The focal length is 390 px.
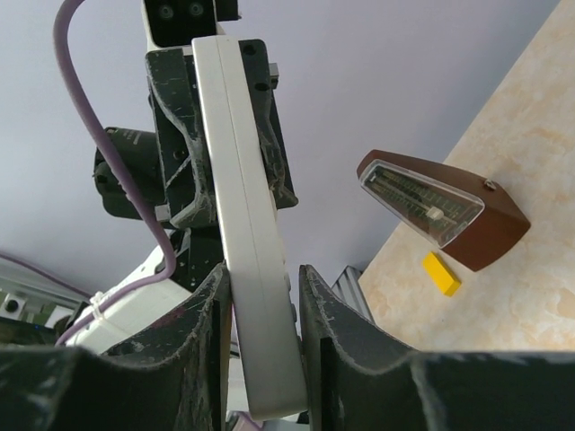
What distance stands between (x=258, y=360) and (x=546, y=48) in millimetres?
628

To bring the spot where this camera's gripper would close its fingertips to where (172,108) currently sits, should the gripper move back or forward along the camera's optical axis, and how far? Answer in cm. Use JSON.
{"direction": "forward", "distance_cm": 4.2}

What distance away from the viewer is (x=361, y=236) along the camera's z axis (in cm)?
78.1

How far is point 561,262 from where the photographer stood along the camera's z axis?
1.360 feet

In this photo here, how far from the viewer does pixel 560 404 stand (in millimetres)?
32

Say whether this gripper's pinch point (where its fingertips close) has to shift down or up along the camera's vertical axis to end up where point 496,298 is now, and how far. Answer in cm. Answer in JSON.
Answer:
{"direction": "down", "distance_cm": 7.9}

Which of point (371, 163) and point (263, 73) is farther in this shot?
point (371, 163)

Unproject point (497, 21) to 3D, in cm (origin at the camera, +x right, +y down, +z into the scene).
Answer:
(32.5, -30.1, 60.6)

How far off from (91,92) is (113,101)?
0.035 meters

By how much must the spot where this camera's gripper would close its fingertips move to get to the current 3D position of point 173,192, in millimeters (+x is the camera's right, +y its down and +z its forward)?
(-54, -34, 59)

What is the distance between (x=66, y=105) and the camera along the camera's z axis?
60.2cm

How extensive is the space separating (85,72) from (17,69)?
0.322ft

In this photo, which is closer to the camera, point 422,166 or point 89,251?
point 422,166

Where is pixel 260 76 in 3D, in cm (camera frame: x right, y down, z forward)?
(-1.5, -7.5, 21.0)

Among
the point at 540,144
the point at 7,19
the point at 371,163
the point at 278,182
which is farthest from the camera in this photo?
the point at 7,19

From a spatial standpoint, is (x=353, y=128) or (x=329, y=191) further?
(x=329, y=191)

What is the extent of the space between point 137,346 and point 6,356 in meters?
0.042

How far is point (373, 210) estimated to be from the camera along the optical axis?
0.753m

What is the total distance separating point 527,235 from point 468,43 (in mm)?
334

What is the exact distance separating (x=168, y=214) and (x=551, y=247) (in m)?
0.419

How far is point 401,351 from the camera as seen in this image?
0.073 meters

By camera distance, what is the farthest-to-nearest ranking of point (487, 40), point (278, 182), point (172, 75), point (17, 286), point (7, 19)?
point (17, 286), point (487, 40), point (7, 19), point (172, 75), point (278, 182)

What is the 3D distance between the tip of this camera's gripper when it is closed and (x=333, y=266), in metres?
0.676

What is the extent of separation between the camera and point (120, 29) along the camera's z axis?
560 mm

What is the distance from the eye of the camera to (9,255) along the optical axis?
0.726 meters

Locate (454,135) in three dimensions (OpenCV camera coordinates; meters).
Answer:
(0.294, -0.142, 0.690)

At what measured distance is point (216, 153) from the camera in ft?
0.467
